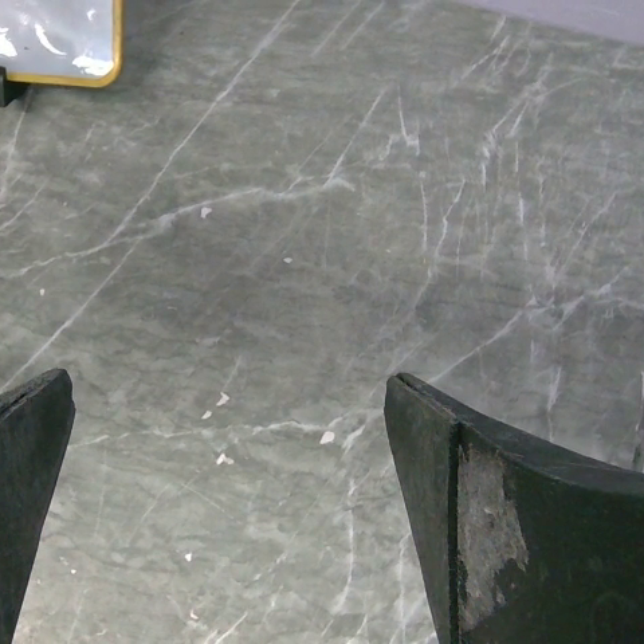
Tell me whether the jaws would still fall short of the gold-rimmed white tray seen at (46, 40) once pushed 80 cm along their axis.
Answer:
Nope.
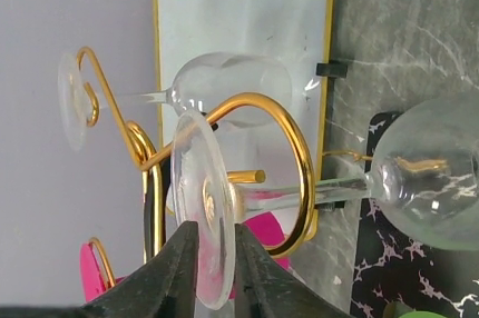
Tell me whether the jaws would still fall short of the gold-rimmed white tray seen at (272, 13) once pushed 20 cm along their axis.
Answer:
Yep.
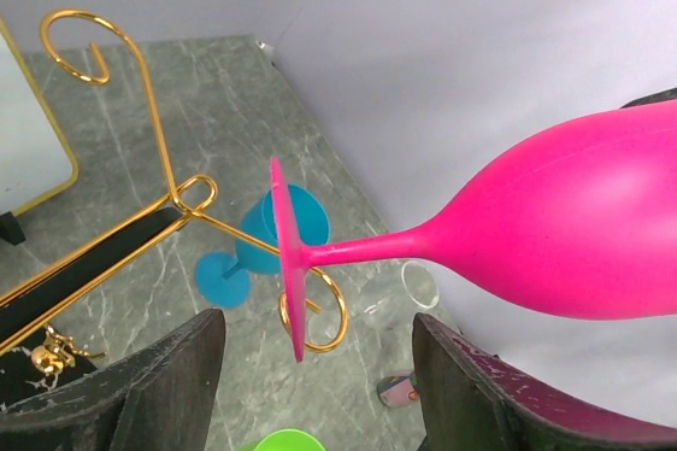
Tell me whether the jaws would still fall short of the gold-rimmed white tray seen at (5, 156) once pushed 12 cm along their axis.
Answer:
Yep.
